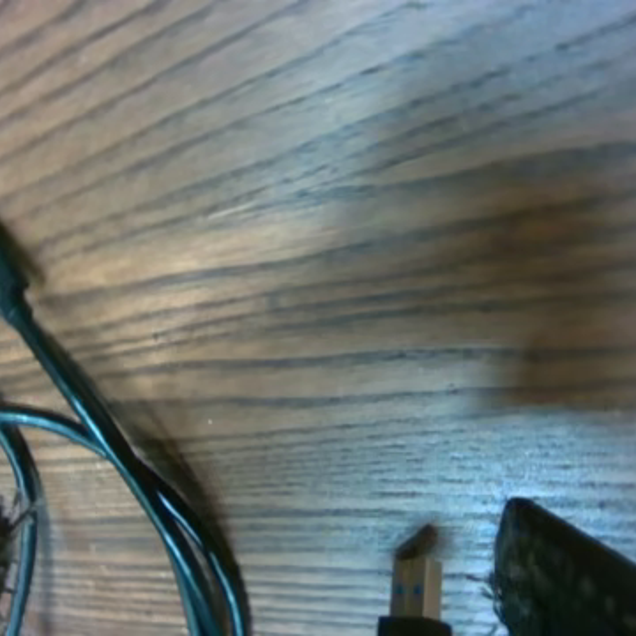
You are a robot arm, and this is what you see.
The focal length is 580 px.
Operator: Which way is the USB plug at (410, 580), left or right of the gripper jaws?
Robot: right
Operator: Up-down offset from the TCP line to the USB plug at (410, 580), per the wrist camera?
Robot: 3.6 cm down
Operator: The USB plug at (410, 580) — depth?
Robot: roughly 12.7 cm
